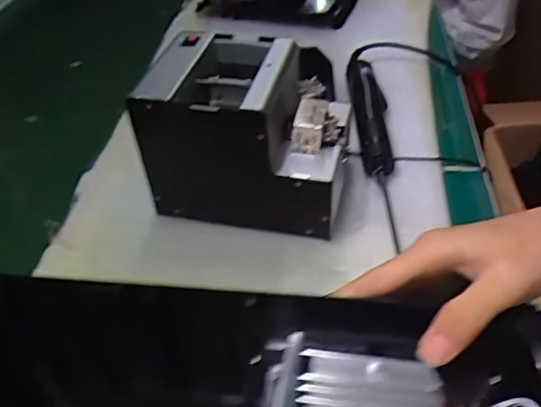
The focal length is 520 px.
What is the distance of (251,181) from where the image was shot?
1.557ft

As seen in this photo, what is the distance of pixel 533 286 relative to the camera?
262 millimetres

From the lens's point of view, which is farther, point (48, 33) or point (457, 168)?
point (48, 33)

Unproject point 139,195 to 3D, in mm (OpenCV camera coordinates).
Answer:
(-131, -8, 516)

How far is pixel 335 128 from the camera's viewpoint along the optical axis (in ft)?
1.612

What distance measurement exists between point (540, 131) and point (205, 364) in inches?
42.90

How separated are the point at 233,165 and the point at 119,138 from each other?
10.9cm

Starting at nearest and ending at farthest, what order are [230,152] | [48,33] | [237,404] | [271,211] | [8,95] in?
[237,404] → [230,152] → [271,211] → [48,33] → [8,95]

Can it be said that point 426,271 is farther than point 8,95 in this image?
No

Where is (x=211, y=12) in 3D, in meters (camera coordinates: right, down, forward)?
(-0.098, -0.317, 0.858)

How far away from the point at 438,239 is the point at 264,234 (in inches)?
9.15

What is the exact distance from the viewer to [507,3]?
1189 millimetres

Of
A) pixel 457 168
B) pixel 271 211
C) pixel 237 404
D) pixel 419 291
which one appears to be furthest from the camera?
pixel 457 168

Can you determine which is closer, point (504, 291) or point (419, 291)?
point (504, 291)

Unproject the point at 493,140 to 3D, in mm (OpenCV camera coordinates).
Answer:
(491, -138, 1138)

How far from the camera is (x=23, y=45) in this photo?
1070 mm

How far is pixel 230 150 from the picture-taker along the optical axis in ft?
1.460

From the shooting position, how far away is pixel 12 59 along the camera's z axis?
111.2cm

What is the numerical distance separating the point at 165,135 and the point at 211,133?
0.045 meters

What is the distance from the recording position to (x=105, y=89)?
1077 mm

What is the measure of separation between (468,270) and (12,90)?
3.794 feet

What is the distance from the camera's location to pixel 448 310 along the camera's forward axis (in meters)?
0.268

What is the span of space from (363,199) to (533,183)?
857mm
